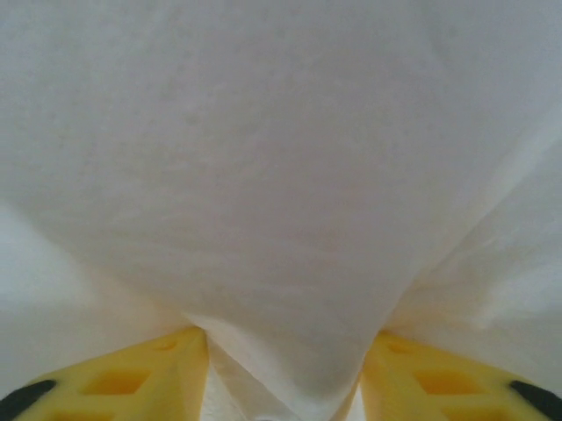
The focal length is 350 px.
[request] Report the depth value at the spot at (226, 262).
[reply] around 77 millimetres
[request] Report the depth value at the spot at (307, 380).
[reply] around 87 millimetres
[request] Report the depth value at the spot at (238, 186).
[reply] around 73 millimetres
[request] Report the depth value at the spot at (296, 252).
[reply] around 77 millimetres
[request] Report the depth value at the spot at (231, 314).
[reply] around 80 millimetres
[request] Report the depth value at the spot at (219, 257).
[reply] around 77 millimetres
